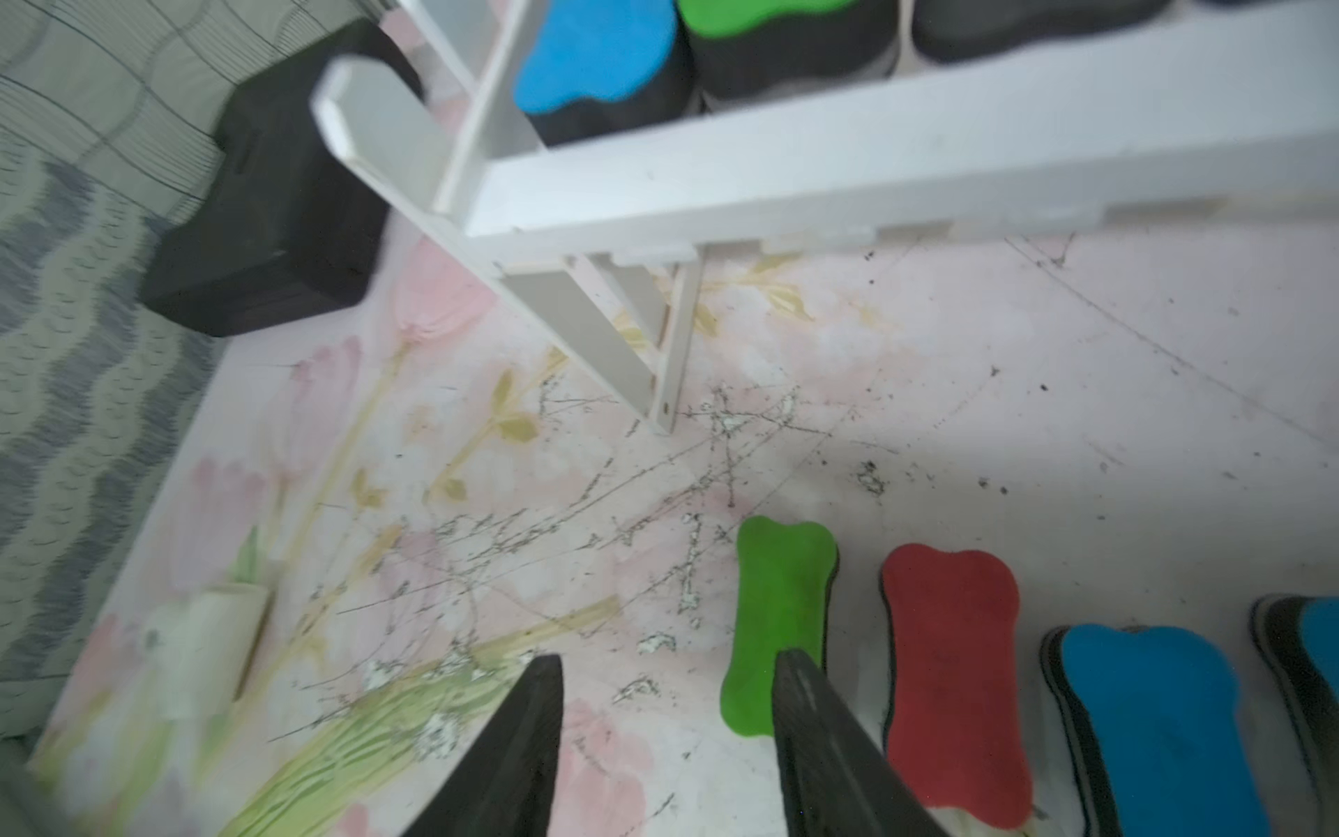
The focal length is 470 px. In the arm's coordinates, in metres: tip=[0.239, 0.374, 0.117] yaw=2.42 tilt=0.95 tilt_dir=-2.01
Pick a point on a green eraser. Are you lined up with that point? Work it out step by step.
Green eraser: at (778, 601)
Where the gripper would land if it went straight down: (751, 662)
Offset right in the image: about 0.012 m
Offset up in the image: about 0.018 m
Image right, in the arm's axes = (cos(yaw), sin(yaw)) = (cos(2.42), sin(2.42)) = (-0.751, 0.661)
Image up, in the arm's axes = (-sin(yaw), cos(yaw)) = (-0.661, -0.751)
Move = offset right * image right + offset up * image up = 0.012 * (-0.751, 0.661) + 0.018 * (-0.661, -0.751) = (-0.021, -0.006) m
Target = tip + move = (0.239, 0.374) + (-0.021, -0.006) = (0.218, 0.368) m
Length of the move = sqrt((-0.021)^2 + (-0.006)^2) = 0.022 m
Lined up (within 0.02 m)? 0.022 >= 0.02, so no
